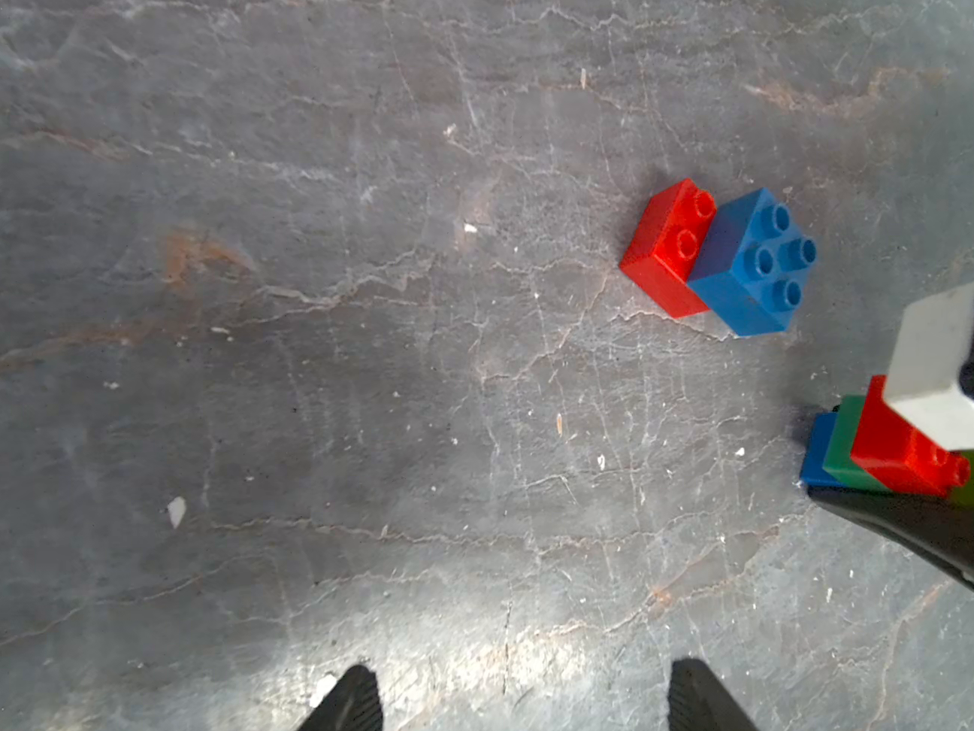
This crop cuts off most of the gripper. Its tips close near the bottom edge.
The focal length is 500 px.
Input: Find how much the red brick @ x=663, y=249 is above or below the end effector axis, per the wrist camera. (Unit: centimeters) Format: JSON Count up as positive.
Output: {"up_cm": 5.7}
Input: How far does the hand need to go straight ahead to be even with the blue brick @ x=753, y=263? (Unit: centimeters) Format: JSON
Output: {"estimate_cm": 9.7}
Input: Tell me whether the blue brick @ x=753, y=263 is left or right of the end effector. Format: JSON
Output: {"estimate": "right"}
